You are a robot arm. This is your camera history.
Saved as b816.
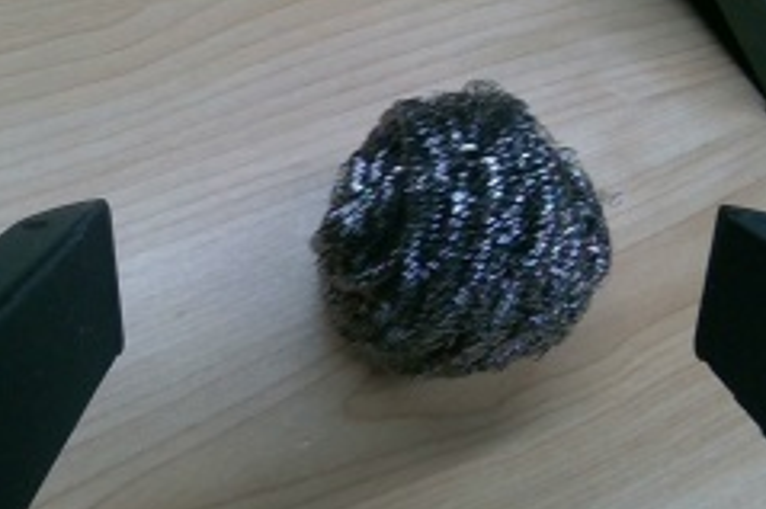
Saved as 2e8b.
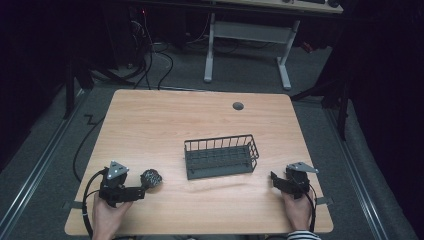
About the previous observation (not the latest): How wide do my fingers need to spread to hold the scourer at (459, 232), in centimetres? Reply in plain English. Around 5.6 centimetres, I'd say.
